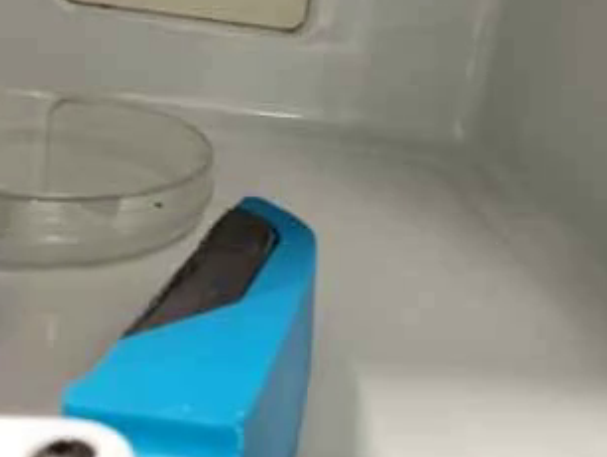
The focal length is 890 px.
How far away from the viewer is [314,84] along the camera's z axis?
354mm

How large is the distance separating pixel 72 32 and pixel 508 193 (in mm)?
175

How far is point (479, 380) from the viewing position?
19.9 centimetres

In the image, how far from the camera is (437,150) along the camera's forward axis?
0.359 meters

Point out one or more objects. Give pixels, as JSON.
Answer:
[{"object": "dish", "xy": [110, 229]}]

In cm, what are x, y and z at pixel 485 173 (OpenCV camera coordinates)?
(6.9, -2.1, 33.8)

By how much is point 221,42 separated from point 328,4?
0.145 feet

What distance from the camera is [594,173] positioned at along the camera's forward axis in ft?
0.938

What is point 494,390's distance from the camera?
7.71 inches

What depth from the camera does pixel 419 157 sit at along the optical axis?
344 millimetres

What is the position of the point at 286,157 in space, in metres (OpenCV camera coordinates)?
(-0.006, -0.025, 0.317)

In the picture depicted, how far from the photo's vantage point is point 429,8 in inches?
13.57

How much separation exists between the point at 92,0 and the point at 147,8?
21mm

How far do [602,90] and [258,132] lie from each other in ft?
0.420

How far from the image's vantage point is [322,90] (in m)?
0.355
